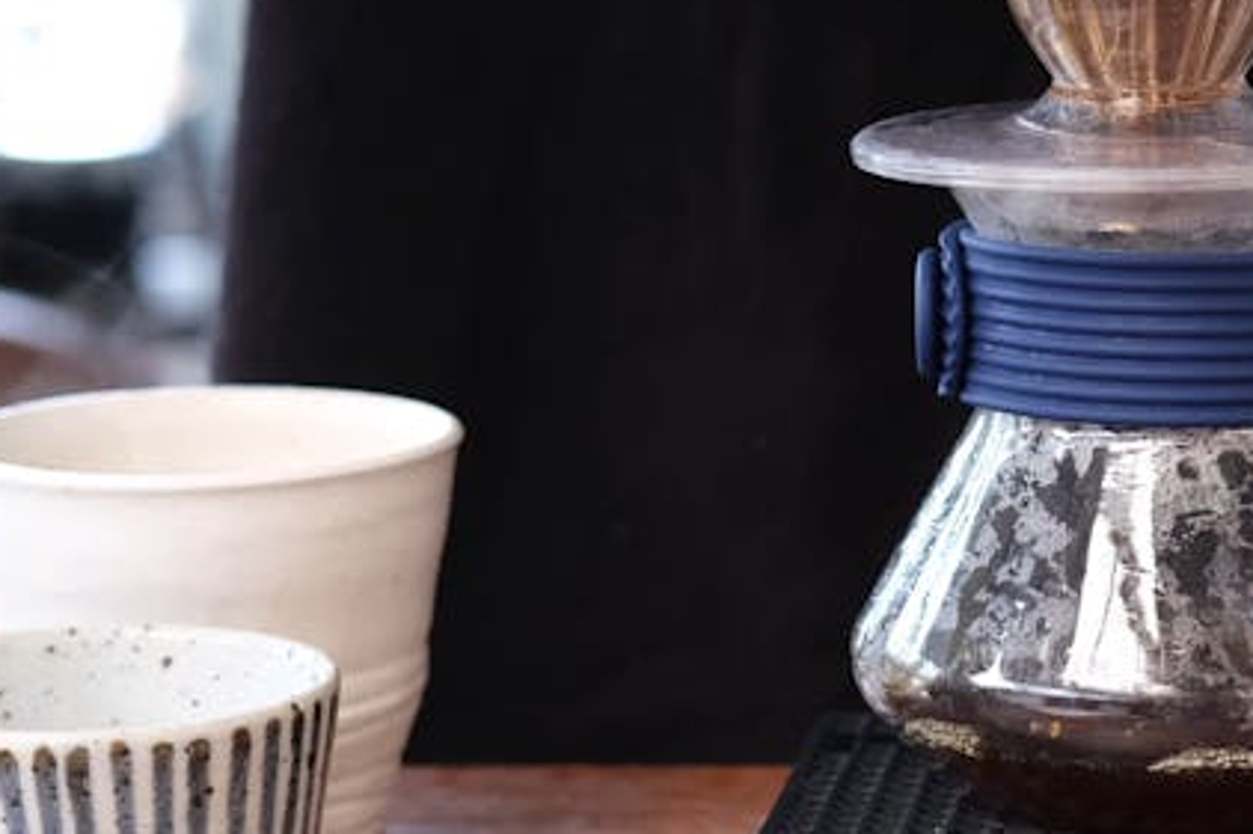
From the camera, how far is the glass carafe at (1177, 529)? Looks like 39.7 in.
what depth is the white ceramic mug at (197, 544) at Close to 40.7 in.
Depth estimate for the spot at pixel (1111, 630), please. It's 39.6 in away.
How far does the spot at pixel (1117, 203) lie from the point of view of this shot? Roughly 40.2 in from the viewpoint.
